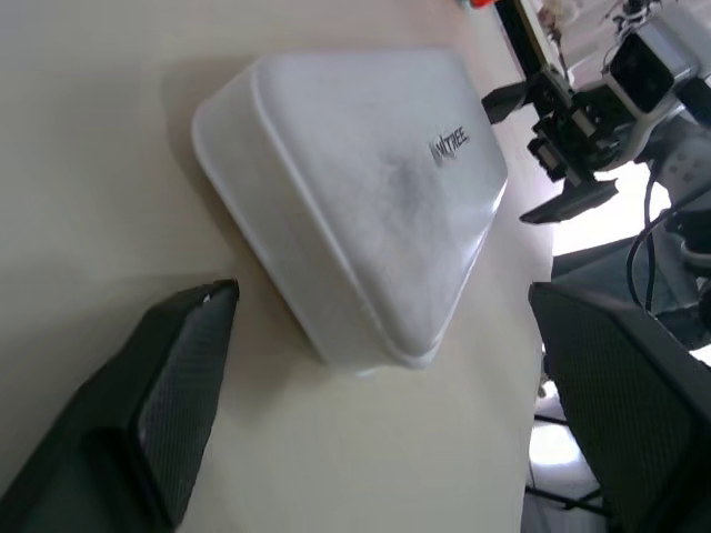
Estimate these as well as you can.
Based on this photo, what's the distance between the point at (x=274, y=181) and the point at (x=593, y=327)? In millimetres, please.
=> I get 67 mm.
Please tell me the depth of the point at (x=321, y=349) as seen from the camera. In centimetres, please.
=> It's 11.0 cm away.
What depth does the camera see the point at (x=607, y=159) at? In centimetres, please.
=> Somewhere near 28.0 cm.
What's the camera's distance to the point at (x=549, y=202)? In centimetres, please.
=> Roughly 29.3 cm.
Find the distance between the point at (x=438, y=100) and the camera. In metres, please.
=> 0.169 m or so.
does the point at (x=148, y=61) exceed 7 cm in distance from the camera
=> Yes.
